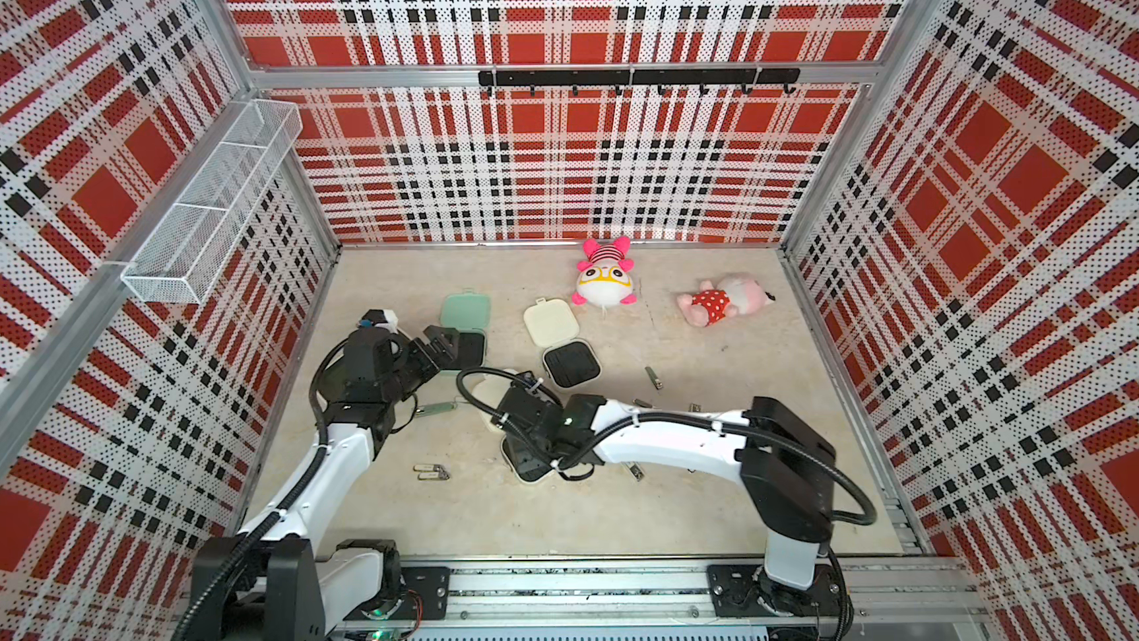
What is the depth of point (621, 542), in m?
0.80
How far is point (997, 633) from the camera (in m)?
0.72
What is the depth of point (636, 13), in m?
0.85
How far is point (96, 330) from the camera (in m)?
0.58
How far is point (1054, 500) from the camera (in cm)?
63.6
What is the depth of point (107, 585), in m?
0.63
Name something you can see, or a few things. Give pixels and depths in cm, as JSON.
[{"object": "pink owl plush toy", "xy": [604, 278], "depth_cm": 106.5}, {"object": "aluminium base rail", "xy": [464, 616], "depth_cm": 73.4}, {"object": "black hook rail", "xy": [574, 79], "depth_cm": 90.0}, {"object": "pink strawberry plush toy", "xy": [709, 306], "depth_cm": 103.6}]
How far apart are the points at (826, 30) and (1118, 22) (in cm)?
38.2
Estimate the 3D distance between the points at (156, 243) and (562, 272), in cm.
77.2
